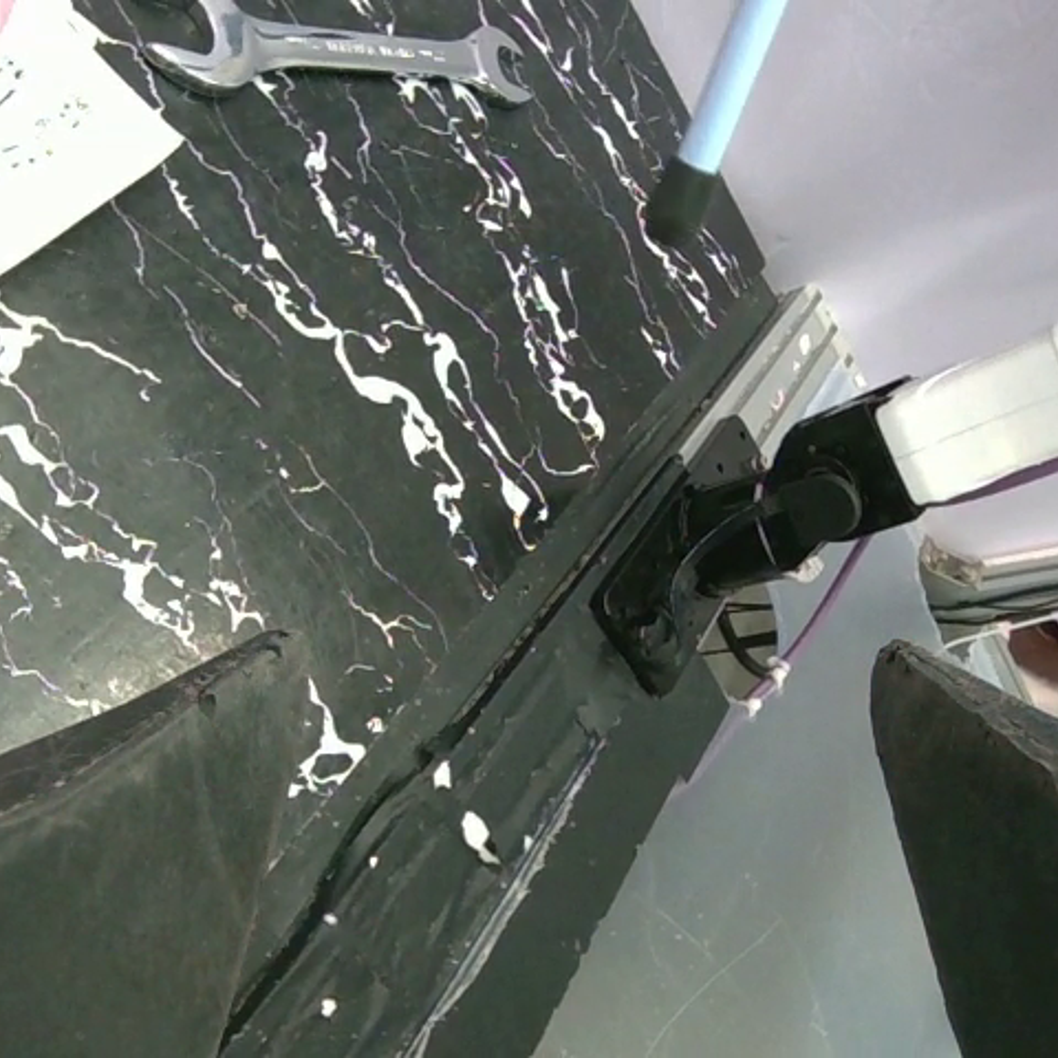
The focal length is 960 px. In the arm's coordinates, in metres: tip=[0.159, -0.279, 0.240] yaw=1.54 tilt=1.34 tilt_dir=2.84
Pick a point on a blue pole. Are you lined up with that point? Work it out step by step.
Blue pole: at (691, 175)
Spot straight below the gripper: (45, 757)
Error right in the picture ~ 0.096 m
Error up in the picture ~ 0.177 m
Picture right, in the arm's axes = (cos(yaw), sin(yaw)) = (cos(1.54), sin(1.54)) = (0.031, 1.000)
Picture up, in the arm's axes = (-sin(yaw), cos(yaw)) = (-1.000, 0.031)
Move = error right * picture right + error up * picture up = 0.096 * (0.031, 1.000) + 0.177 * (-1.000, 0.031) = (-0.174, 0.101) m
New position = tip + move = (0.159, -0.279) + (-0.174, 0.101) = (-0.015, -0.178) m
Distance to move = sqrt((-0.174)**2 + 0.101**2) = 0.201 m
Lined up (within 0.02 m)? 0.201 >= 0.02, so no
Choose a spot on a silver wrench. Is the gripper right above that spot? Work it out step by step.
Silver wrench: at (263, 45)
Spot straight below the gripper: (45, 757)
Error right in the picture ~ 0.027 m
Error up in the picture ~ 0.297 m
Picture right, in the arm's axes = (cos(yaw), sin(yaw)) = (cos(1.54), sin(1.54)) = (0.031, 1.000)
Picture up, in the arm's axes = (-sin(yaw), cos(yaw)) = (-1.000, 0.031)
Move = error right * picture right + error up * picture up = 0.027 * (0.031, 1.000) + 0.297 * (-1.000, 0.031) = (-0.296, 0.036) m
New position = tip + move = (0.159, -0.279) + (-0.296, 0.036) = (-0.137, -0.243) m
Distance to move = sqrt((-0.296)**2 + 0.036**2) = 0.298 m
Lined up (within 0.02 m)? 0.298 >= 0.02, so no
